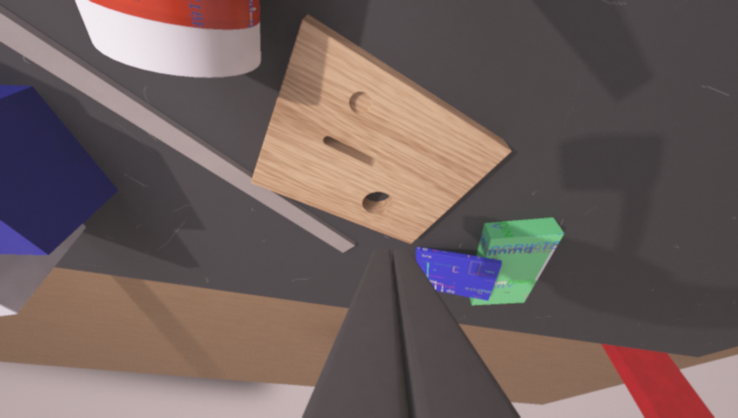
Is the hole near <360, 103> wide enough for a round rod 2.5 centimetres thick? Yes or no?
No
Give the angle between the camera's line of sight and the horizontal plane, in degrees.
46
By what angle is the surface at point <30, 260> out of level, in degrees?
80
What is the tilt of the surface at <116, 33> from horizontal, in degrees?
12
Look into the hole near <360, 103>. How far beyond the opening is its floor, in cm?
0.4
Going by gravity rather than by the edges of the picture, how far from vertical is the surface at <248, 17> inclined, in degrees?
12
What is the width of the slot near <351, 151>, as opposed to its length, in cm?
0.6
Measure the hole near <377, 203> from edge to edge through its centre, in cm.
2.2
